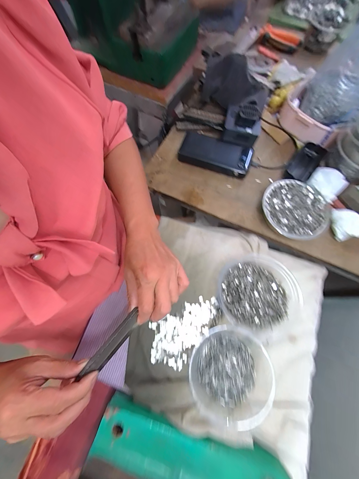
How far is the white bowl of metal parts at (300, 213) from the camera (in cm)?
35.6
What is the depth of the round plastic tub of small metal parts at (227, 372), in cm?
29.4
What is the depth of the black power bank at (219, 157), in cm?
39.9
